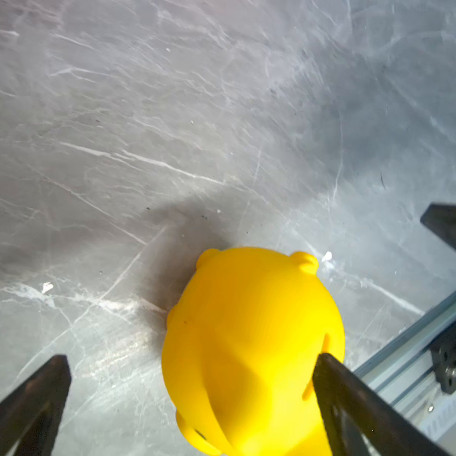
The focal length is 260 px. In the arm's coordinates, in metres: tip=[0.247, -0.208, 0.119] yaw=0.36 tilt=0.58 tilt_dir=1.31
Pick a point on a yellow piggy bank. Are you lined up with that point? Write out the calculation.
Yellow piggy bank: pixel (253, 320)
Spot straight below the gripper: (144, 293)
Error right in the image ≈ 0.039 m
Error up in the image ≈ 0.006 m, ignoring height (the point only appears below the landing spot because of the viewpoint)
Image right, in the arm's axes = (cos(yaw), sin(yaw)) = (cos(0.36), sin(0.36)) = (0.936, 0.352)
Image up, in the arm's axes = (-sin(yaw), cos(yaw)) = (-0.352, 0.936)
Move = error right × image right + error up × image up = 0.039 × (0.936, 0.352) + 0.006 × (-0.352, 0.936) = (0.034, 0.019) m
New position = tip + move = (0.247, -0.208) + (0.034, 0.019) = (0.281, -0.189) m
Length of the move = √(0.034² + 0.019²) = 0.039 m
Lined up (within 0.02 m)? 0.039 ≥ 0.02, so no
